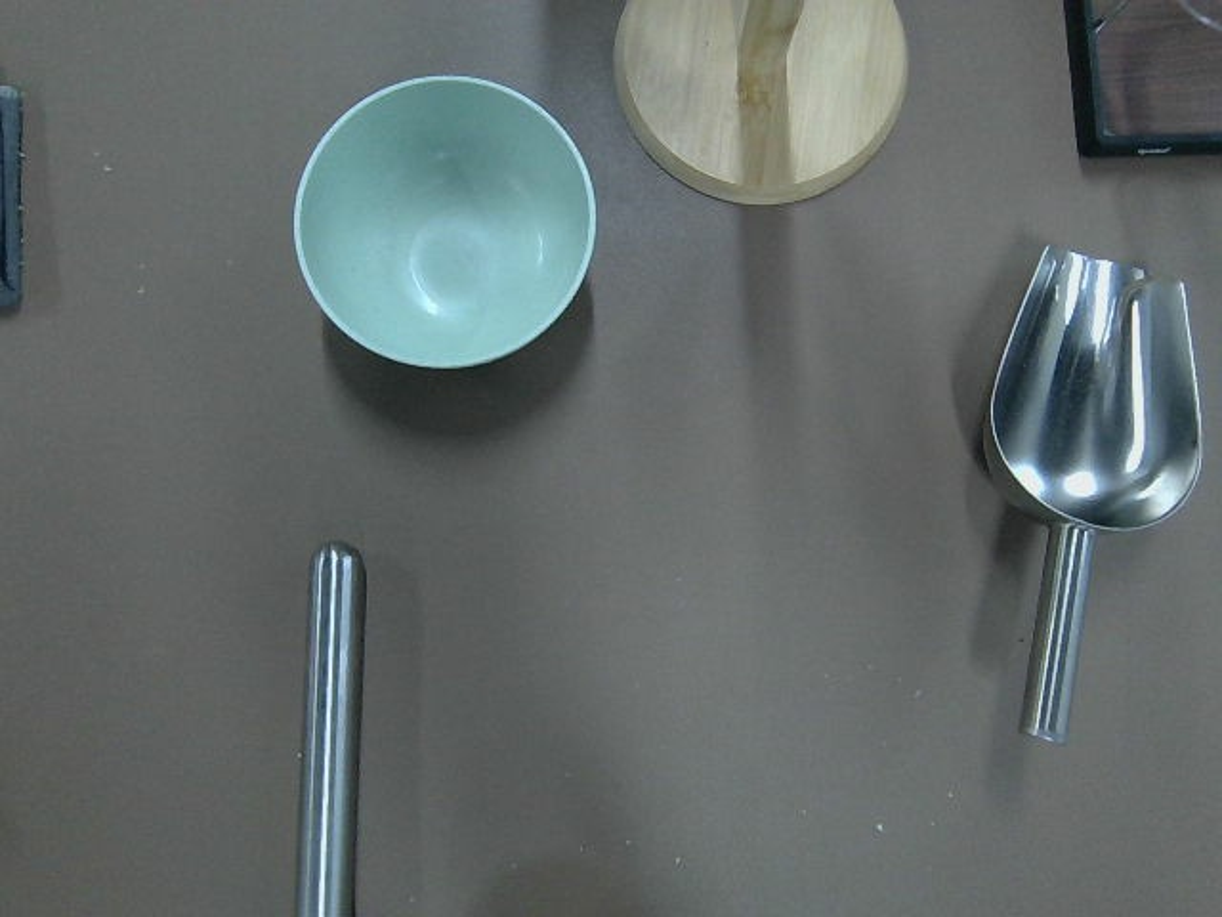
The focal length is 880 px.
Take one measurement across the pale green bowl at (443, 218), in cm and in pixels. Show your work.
Actual span ≈ 13.4 cm
Edge pixels: (294, 222), (594, 222)
Apparent span = 594 - 294 = 300 px
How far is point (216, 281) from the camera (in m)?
0.448
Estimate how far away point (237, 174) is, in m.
0.454
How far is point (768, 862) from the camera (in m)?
0.418
